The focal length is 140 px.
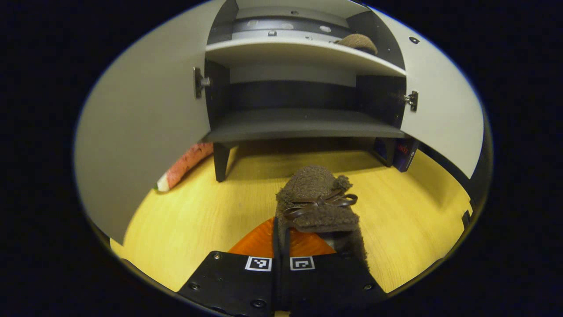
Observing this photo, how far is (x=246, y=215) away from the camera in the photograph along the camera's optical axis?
0.22 m

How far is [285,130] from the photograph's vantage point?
230 millimetres

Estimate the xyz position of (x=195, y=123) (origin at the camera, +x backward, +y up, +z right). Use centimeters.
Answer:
(-17.4, 6.4, -12.7)

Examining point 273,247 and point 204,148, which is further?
point 204,148

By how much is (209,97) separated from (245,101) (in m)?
0.24

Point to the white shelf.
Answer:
[281, 48]

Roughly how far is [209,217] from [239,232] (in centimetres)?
6.7

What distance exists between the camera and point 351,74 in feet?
1.30

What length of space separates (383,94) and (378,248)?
437mm

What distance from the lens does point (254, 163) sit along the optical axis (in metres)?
0.36

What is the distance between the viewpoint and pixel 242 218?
0.21m

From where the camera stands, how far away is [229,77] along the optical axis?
36.9cm

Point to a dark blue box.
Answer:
(404, 154)

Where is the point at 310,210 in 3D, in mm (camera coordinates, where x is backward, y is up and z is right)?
(-117, -50, 26)

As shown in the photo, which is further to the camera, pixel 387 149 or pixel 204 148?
pixel 204 148

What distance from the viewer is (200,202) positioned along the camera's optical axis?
0.787ft

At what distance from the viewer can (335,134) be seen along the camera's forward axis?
239 millimetres

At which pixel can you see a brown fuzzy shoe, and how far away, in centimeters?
[319,202], 12.6 centimeters

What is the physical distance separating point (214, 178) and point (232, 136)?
0.15m

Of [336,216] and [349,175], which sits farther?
[349,175]
